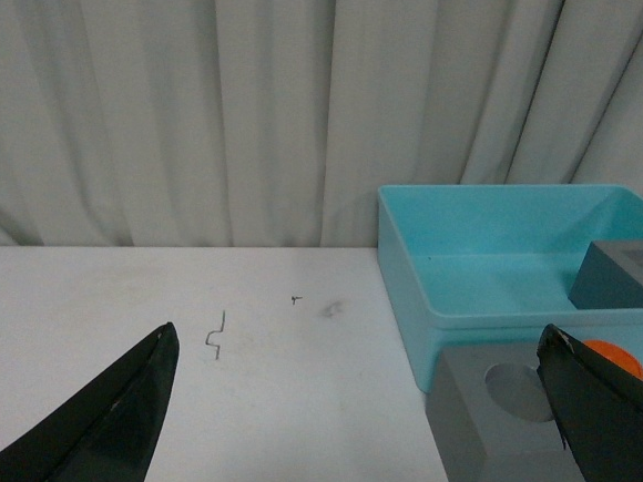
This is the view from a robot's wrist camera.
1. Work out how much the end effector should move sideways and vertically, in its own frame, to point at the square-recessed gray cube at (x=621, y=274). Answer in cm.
right: 29.7 centimeters, down: 17.8 centimeters
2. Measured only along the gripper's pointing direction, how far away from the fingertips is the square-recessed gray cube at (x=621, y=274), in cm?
roughly 27.4 centimeters
